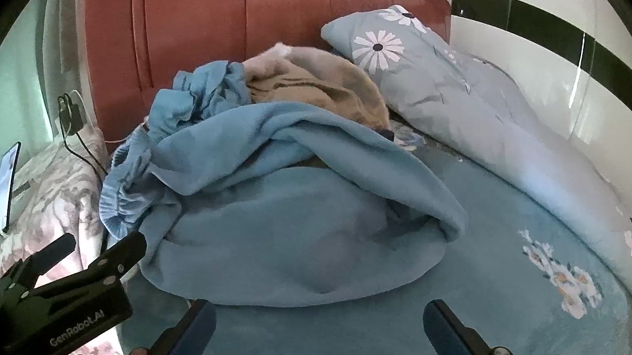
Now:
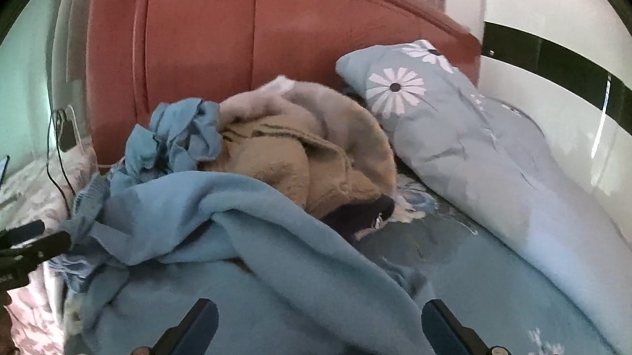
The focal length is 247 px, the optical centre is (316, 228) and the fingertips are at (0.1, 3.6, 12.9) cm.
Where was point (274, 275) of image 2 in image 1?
[339, 161]
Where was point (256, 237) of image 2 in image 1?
[320, 138]
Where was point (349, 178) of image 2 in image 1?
[362, 111]
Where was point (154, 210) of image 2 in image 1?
[211, 141]
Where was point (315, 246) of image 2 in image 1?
[363, 139]
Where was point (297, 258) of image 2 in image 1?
[354, 149]
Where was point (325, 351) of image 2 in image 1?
[374, 224]
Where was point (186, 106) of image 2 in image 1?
[216, 67]
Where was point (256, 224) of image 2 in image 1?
[319, 130]
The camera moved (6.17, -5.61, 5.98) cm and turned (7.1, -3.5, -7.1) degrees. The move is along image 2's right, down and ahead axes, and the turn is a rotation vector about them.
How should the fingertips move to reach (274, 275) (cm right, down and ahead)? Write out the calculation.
In image 1: (339, 161)
Lens distortion: small
With the camera's turn undone = (339, 161) rotated by (-7.1, 3.5, 7.1) degrees = (360, 197)
Disparity in x = 360 − 274 = 86 px
Pixels from centre = 360 − 316 = 44 px
Depth = (focal length × move right − pixels from centre × move ahead) ÷ disparity = (247 × 6.17 − 44 × 5.98) ÷ 86 = (1523.99 − 263.12) ÷ 86 = 1260.87 ÷ 86 = 14.7 cm
Right of the camera = (x − centre x) × depth ÷ focal length = (274 − 316) × 14.7 ÷ 247 = -2.5 cm
Down from the camera = (y − centre y) × depth ÷ focal length = (275 − 228) × 14.7 ÷ 247 = 2.8 cm
From the fingertips = (right, down, depth) − fingertips = (-2.5, 2.8, 14.7) − (0.1, 3.6, 12.9) = (-2.6, -0.8, 1.8) cm
If I closed now, would that point be between the fingertips? no
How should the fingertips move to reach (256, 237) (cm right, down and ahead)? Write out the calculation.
In image 1: (320, 138)
Lens distortion: small
With the camera's turn undone = (320, 138) rotated by (-7.1, 3.5, 7.1) degrees = (344, 173)
Disparity in x = 344 − 256 = 88 px
Pixels from centre = 344 − 316 = 28 px
Depth = (focal length × move right − pixels from centre × move ahead) ÷ disparity = (247 × 6.17 − 28 × 5.98) ÷ 88 = (1523.99 − 167.44) ÷ 88 = 1356.55 ÷ 88 = 15.4 cm
Right of the camera = (x − centre x) × depth ÷ focal length = (256 − 316) × 15.4 ÷ 247 = -3.7 cm
Down from the camera = (y − centre y) × depth ÷ focal length = (237 − 228) × 15.4 ÷ 247 = 0.6 cm
From the fingertips = (right, down, depth) − fingertips = (-3.7, 0.6, 15.4) − (0.1, 3.6, 12.9) = (-3.8, -3.0, 2.5) cm
If I closed now, would that point be between the fingertips? no
